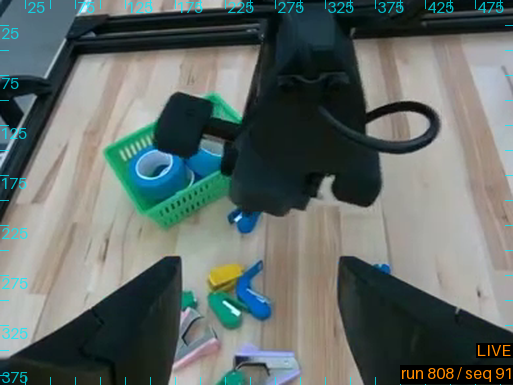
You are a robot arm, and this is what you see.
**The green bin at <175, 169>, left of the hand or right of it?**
Left

